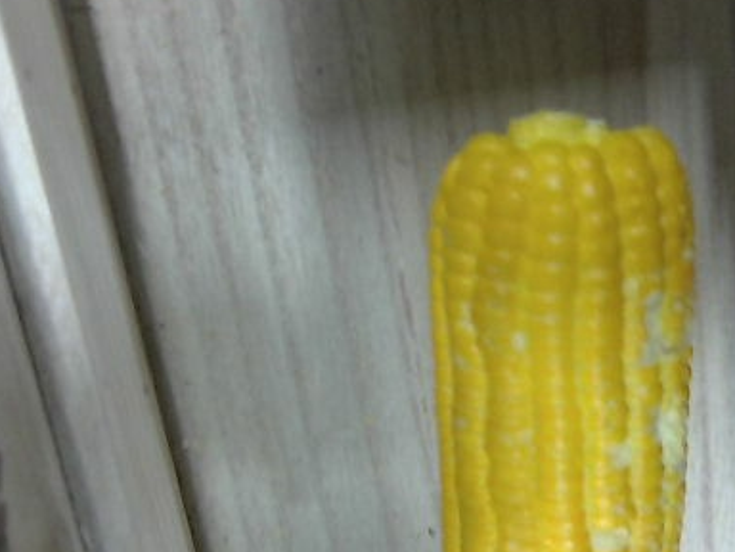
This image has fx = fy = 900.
Which is more close to camera, the surface at column 10, row 416 or the surface at column 726, row 181?

The surface at column 10, row 416 is nearer the lens.

Say the depth of the surface at column 334, row 303. A rough figure will do.

The camera is 218 millimetres from the surface at column 334, row 303.

Find the depth of the surface at column 504, row 445. A rough figure will do.

Depth: 133 millimetres.

Please tell me the depth of the surface at column 712, row 305 as seen from the camera. A rough figure will do.

I'd say 208 millimetres.

